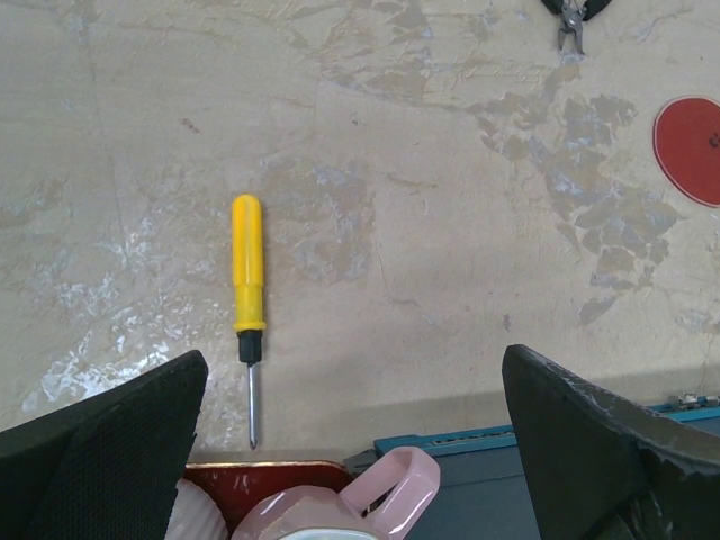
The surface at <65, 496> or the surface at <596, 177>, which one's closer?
surface at <65, 496>
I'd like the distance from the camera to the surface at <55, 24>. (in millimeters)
311
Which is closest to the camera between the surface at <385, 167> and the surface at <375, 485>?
surface at <375, 485>
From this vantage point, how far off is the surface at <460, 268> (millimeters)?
316
